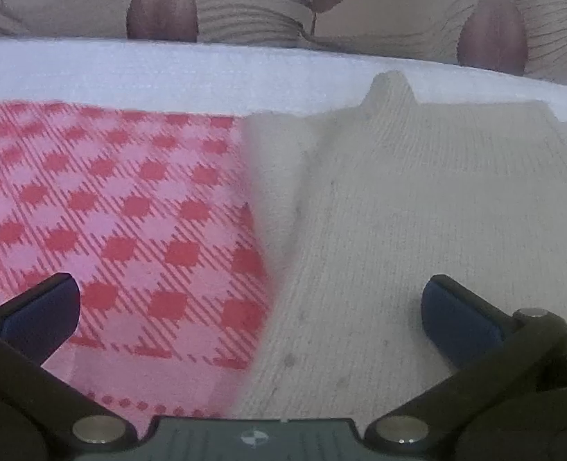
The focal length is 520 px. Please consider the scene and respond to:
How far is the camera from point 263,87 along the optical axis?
12.42 inches

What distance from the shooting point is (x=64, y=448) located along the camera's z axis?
0.06 m

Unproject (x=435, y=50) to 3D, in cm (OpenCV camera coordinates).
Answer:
(11.6, -13.2, 36.4)

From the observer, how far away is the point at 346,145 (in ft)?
0.75

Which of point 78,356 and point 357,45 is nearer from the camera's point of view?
point 78,356

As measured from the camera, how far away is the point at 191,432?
65 mm

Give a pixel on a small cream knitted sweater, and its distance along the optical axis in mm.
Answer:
(501, 220), 204 mm

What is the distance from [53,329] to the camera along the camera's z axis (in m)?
0.12

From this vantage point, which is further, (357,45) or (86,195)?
(357,45)

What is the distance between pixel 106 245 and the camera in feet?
0.67

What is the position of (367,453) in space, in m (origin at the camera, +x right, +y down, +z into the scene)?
(0.011, 0.029, 0.061)

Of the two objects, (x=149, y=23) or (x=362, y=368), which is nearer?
(x=362, y=368)

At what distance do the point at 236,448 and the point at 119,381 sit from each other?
10.6cm

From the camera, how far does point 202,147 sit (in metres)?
0.26

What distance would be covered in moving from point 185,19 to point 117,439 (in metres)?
0.37

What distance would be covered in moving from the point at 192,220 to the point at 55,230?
60 millimetres

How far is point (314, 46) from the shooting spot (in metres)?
0.36

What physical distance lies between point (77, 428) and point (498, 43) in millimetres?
390
